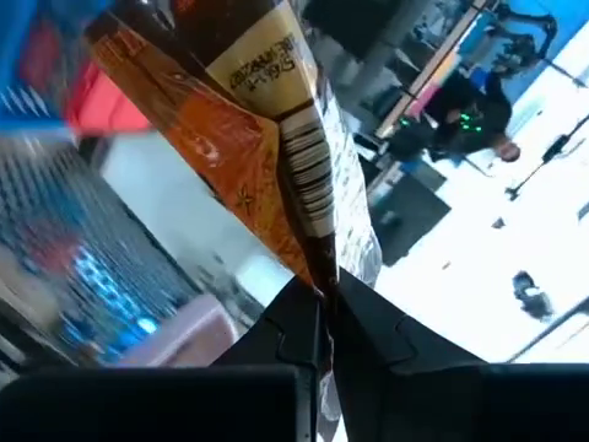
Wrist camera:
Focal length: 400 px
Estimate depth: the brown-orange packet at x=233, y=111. Seen from the camera, the brown-orange packet at x=233, y=111 lies at a depth of 0.08 meters.
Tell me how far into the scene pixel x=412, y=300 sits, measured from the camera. The camera depth at pixel x=412, y=300 is 3.61 meters.
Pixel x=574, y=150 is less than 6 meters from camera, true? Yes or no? Yes.
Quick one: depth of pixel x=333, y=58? The distance between the lens and pixel x=333, y=58 is 2.57 meters.
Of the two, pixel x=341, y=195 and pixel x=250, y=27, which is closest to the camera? Of pixel x=341, y=195 and pixel x=250, y=27, the lower depth value goes to pixel x=250, y=27.
